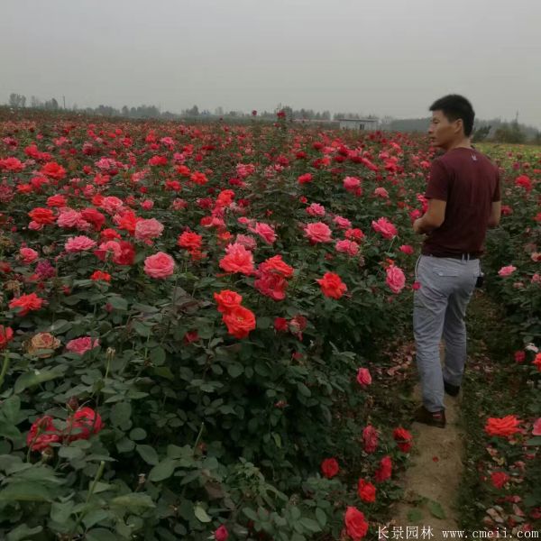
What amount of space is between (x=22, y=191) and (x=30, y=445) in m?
2.09

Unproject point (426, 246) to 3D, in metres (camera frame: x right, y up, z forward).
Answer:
(0.87, 0.13, 2.67)

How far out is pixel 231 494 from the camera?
56.3 inches

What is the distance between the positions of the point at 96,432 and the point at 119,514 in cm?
28

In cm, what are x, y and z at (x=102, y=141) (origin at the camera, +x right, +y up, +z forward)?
(-184, 142, 520)

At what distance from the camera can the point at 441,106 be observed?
2516mm

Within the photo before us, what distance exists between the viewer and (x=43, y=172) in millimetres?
2871

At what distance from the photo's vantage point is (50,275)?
6.01 feet

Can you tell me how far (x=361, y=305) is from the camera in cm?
274

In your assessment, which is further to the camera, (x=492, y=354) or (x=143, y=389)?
(x=492, y=354)

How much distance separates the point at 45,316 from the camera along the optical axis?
72.1 inches

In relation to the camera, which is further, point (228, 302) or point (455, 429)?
point (455, 429)

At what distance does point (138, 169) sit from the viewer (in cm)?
419

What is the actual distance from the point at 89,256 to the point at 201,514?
1.36 m

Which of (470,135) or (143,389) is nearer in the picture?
(143,389)

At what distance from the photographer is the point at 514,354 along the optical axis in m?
3.66

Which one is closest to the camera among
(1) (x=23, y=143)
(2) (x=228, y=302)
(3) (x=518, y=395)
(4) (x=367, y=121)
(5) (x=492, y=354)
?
(2) (x=228, y=302)

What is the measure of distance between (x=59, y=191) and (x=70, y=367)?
1.90 metres

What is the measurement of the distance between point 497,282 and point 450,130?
7.17 ft

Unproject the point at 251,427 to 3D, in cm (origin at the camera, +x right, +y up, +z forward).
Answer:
(-7, -59, 178)

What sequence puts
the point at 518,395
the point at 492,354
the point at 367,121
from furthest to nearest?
the point at 367,121, the point at 492,354, the point at 518,395

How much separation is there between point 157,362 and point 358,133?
9.88m

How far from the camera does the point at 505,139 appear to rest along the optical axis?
1148 inches
